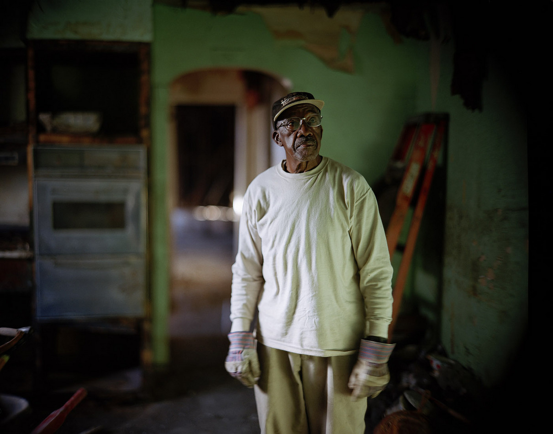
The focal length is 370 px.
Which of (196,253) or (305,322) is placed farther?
(196,253)

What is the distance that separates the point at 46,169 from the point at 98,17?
3.79ft

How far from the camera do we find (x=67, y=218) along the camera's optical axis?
107 inches

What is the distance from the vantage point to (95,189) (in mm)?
2619

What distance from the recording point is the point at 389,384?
2424mm

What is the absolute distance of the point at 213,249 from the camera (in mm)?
8570

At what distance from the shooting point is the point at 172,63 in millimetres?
2838

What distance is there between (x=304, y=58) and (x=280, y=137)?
62.6 inches

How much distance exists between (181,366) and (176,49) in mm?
2615

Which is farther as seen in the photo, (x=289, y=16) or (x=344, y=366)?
(x=289, y=16)

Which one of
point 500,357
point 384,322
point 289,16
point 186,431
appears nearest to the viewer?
point 384,322

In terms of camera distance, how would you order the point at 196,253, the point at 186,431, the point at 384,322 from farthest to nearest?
the point at 196,253 → the point at 186,431 → the point at 384,322

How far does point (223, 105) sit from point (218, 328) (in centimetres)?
886

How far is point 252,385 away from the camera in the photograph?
158 centimetres

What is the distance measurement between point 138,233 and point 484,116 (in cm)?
240

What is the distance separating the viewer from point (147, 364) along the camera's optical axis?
9.17 feet

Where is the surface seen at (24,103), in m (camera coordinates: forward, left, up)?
(2.96, 2.04, 0.92)

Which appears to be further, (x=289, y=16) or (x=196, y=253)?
(x=196, y=253)

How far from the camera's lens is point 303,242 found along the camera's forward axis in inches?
58.6

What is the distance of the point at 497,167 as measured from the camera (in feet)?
6.61

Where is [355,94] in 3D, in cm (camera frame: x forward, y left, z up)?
(293, -63, 98)

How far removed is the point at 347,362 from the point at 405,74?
7.75 ft

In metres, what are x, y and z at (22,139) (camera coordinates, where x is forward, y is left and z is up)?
(2.60, 1.80, 0.55)
